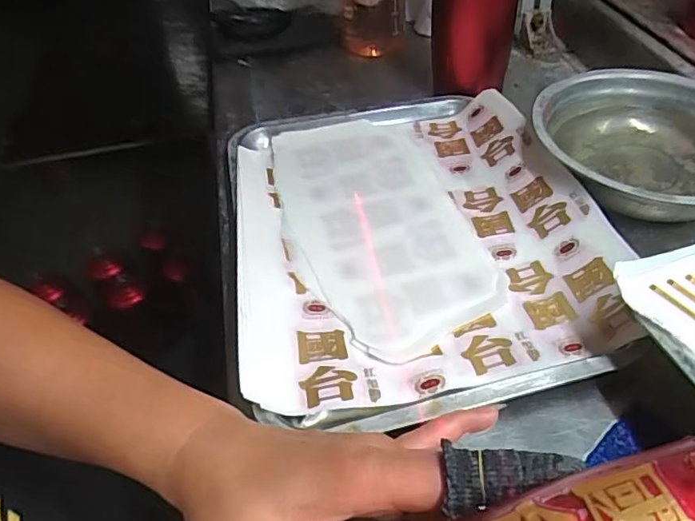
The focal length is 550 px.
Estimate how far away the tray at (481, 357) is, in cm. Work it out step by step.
Edge pixels: (234, 256), (637, 256)
Physical size ≈ 31.8 cm
Size in pixels = 637 - 234 = 403 px
Depth = focal length · physical size / size in pixels = 550 · 31.8 / 403 = 43.4 cm
